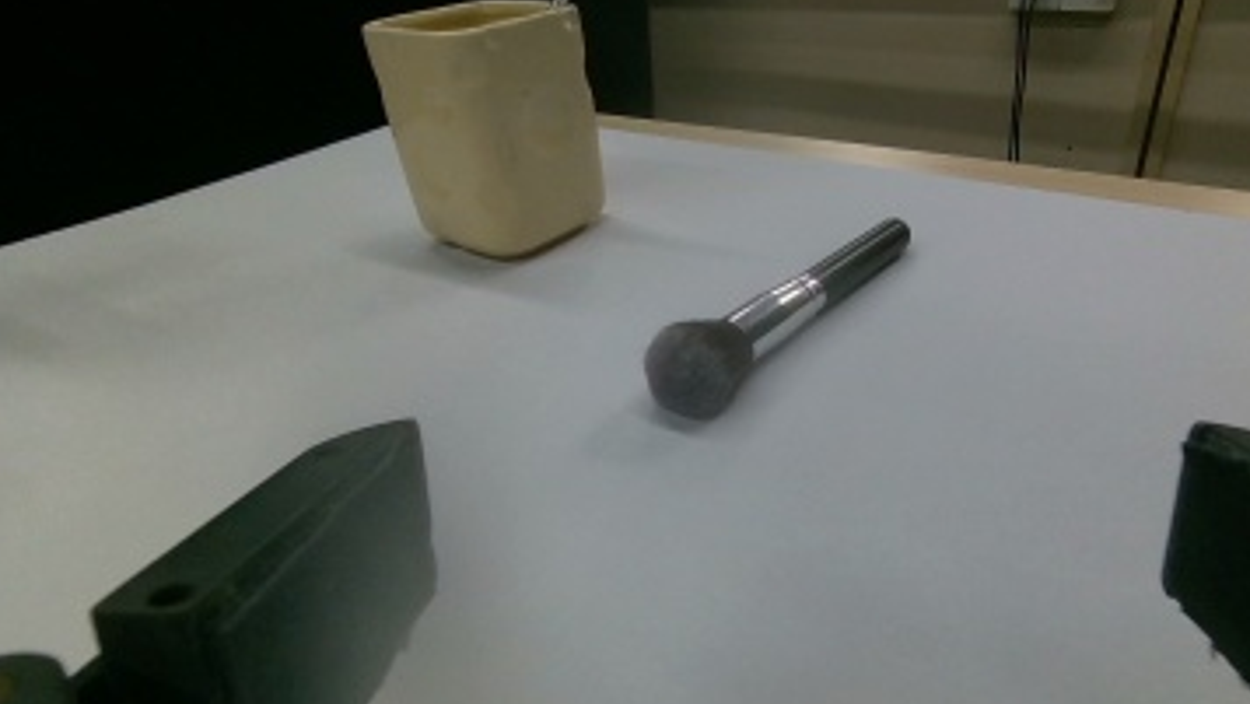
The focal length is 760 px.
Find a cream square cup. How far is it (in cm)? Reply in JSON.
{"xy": [477, 61], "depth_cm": 32.7}
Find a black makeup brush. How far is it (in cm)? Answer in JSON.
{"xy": [705, 352], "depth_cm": 25.3}
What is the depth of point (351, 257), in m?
0.404
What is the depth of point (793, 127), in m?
1.655
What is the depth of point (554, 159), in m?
0.373
